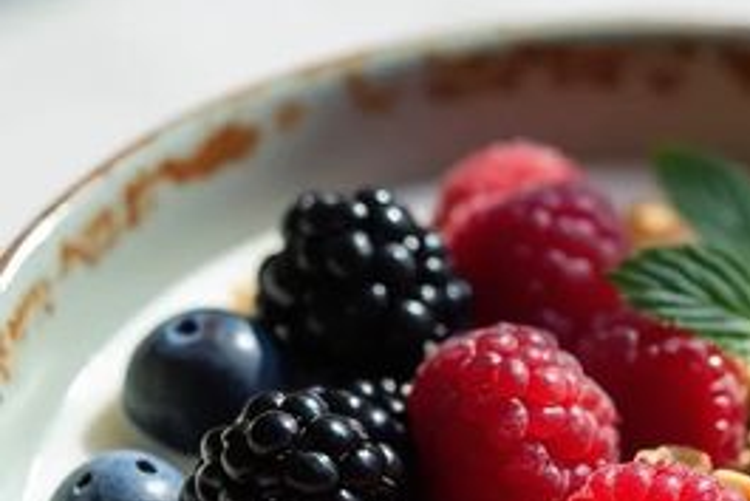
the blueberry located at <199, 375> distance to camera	38.6cm
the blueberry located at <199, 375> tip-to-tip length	1.7cm
